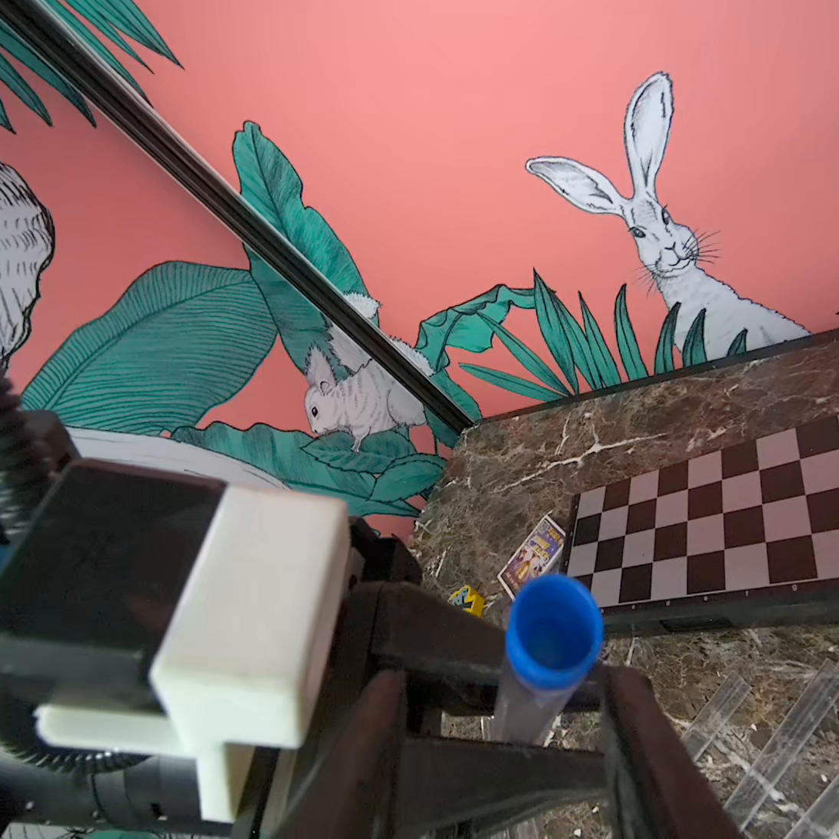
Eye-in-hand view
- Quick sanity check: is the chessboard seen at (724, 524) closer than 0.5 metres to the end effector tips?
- Yes
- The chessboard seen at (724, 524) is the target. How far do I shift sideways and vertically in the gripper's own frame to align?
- Right 0.184 metres; down 0.192 metres
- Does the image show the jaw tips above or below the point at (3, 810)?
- Above
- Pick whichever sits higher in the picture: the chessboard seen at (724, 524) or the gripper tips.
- The chessboard seen at (724, 524)
